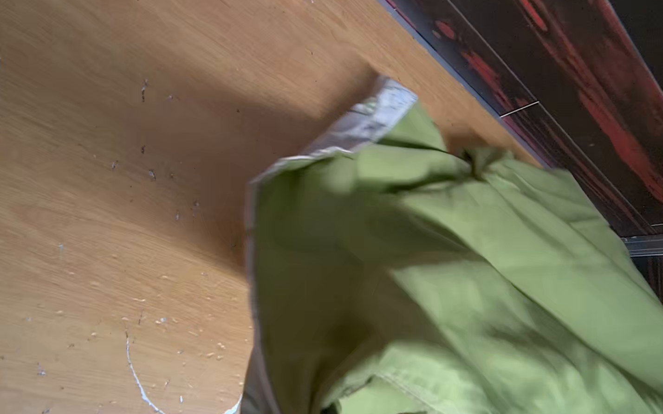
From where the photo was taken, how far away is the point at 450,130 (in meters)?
0.447

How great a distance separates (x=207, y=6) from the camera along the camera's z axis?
280 millimetres

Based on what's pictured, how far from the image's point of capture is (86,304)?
0.187 meters

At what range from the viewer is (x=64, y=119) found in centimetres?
20.3

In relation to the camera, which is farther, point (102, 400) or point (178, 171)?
point (178, 171)

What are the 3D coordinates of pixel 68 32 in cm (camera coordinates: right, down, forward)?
(-18.5, -11.4, 21.6)

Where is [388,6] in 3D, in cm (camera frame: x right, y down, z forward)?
(6.8, -23.1, 42.3)

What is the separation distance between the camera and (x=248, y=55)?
0.967 ft

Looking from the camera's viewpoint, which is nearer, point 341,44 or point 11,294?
point 11,294

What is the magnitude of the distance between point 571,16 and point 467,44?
0.107 meters

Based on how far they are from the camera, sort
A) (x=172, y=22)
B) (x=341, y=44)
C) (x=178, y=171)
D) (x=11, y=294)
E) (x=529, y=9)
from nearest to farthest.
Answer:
(x=11, y=294)
(x=178, y=171)
(x=172, y=22)
(x=341, y=44)
(x=529, y=9)

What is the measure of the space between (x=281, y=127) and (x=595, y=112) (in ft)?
1.571

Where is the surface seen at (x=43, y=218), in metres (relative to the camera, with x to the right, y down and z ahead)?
(-0.185, 0.007, 0.185)

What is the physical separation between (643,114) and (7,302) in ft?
2.375

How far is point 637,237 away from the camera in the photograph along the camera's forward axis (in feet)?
2.497

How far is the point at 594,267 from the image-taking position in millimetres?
338

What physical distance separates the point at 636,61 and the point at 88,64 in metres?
0.583

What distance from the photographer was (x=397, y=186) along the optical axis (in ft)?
1.031

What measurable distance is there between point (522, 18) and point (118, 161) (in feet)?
1.527

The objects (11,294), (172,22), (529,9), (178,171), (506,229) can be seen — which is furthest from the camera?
(529,9)

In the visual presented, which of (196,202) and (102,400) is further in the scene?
(196,202)

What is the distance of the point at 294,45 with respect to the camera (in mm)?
327

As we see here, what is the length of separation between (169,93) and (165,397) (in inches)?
8.48
